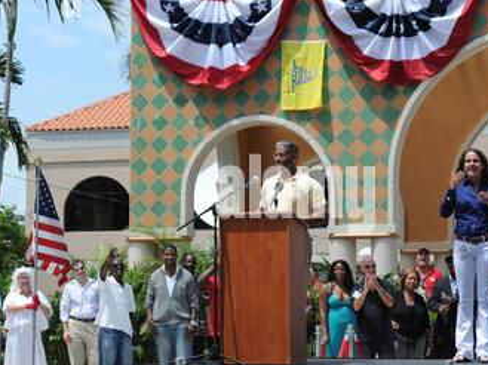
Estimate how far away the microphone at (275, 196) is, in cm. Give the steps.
Edge pixels: (281, 180), (271, 209)
Actual span across the view: about 26.2 cm
Span in pixels = sqrt((281 - 271)^2 + (209 - 180)^2) = 31 px
Focal length: about 1250 px
Distance = focal length * actual span / span in pixels = 1250 * 26.2 / 31 = 1056.5 cm
